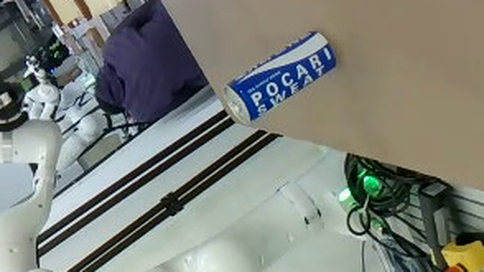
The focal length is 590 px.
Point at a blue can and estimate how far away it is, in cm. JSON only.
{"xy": [277, 78], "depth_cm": 66.0}
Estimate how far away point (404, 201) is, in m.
1.00
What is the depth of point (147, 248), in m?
1.74
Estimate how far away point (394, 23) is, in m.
0.53
